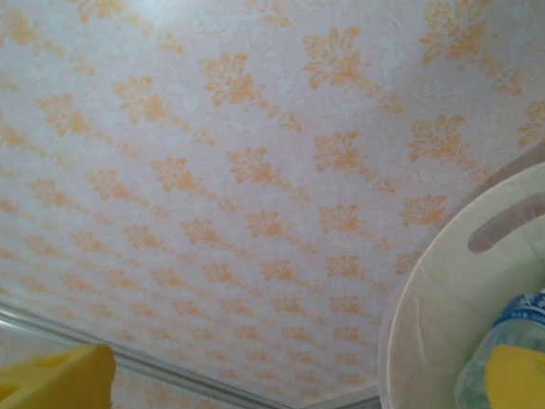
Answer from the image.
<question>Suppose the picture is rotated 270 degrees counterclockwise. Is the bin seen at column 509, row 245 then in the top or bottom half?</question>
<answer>bottom</answer>
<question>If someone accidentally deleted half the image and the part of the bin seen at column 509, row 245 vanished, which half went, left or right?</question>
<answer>right</answer>
